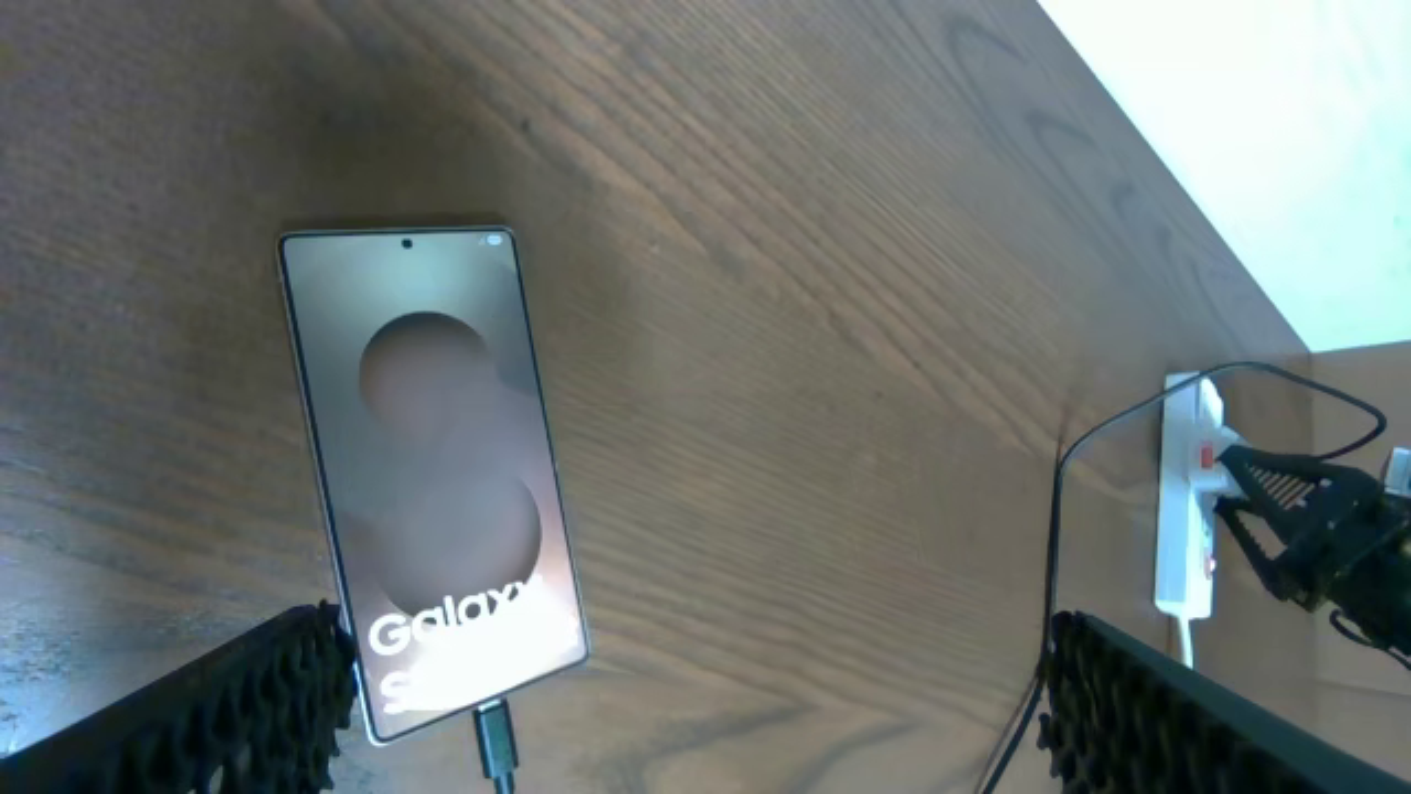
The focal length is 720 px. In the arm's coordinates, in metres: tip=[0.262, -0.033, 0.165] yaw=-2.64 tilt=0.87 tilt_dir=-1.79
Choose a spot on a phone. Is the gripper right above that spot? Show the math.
Phone: at (433, 477)
Where the gripper would land: (379, 566)
Gap right in the picture: about 0.015 m
Gap up in the picture: about 0.029 m
Picture right, in the arm's axes = (cos(yaw), sin(yaw)) = (cos(-2.64), sin(-2.64)) = (-0.877, -0.481)
Picture up, in the arm's axes = (-sin(yaw), cos(yaw)) = (0.481, -0.877)
Move = gap right * picture right + gap up * picture up = 0.015 * (-0.877, -0.481) + 0.029 * (0.481, -0.877) = (0.001, -0.033) m
New position = tip + move = (0.262, -0.033) + (0.001, -0.033) = (0.263, -0.066) m
Distance to move = sqrt(0.001^2 + (-0.033)^2) = 0.033 m
Lined up (within 0.02 m)? 0.033 >= 0.02, so no
